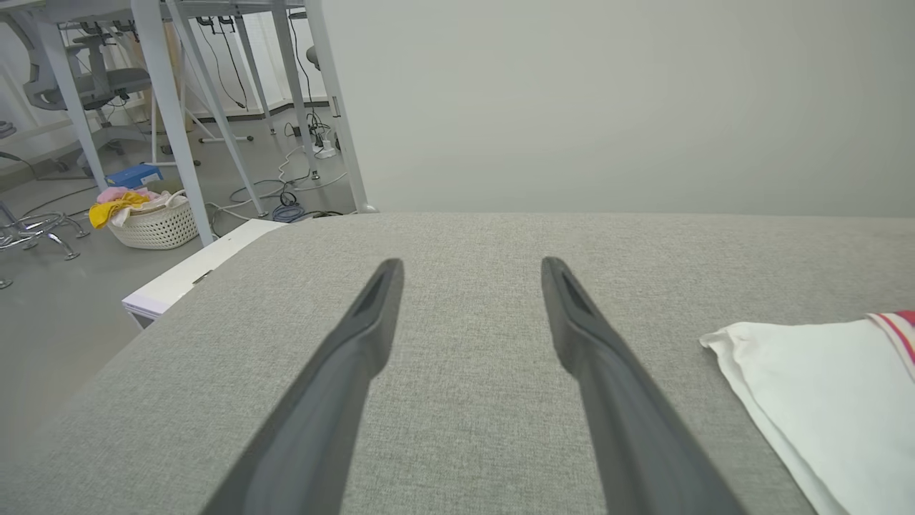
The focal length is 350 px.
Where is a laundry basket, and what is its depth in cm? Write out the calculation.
Position in the image: (160, 229)
Endpoints: (147, 212), (164, 249)
Size in pixels = sqrt((164 - 147)^2 + (249 - 212)^2) = 41 px
Physical size: about 12.4 cm
Depth = focal length * physical size / size in pixels = 350 * 12.4 / 41 = 105.9 cm
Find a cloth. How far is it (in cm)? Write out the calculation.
Position in the image: (103, 212)
Endpoints: (90, 220), (138, 193)
Size in pixels = sqrt((138 - 90)^2 + (220 - 193)^2) = 55 px
Physical size: about 16.1 cm
Depth = focal length * physical size / size in pixels = 350 * 16.1 / 55 = 102.5 cm
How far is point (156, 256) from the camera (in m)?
1.139
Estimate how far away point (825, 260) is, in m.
0.281
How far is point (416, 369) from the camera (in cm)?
22.5
